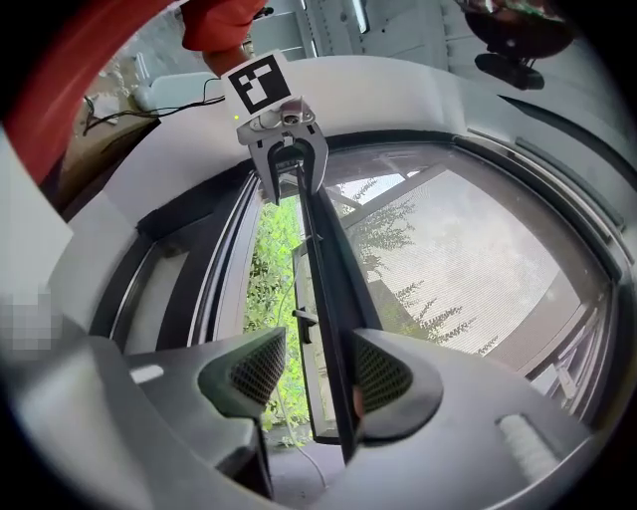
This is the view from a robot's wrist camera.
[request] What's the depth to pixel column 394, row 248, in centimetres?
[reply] ~44.2 centimetres
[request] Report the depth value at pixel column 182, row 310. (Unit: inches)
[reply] ~5.3 inches
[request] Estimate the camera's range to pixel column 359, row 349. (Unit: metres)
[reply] ~0.079 metres
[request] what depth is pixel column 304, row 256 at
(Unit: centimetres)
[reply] ~68.1 centimetres
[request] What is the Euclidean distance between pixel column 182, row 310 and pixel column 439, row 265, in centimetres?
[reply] ~52.3 centimetres
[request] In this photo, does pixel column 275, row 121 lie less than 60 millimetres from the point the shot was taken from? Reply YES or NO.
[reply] NO
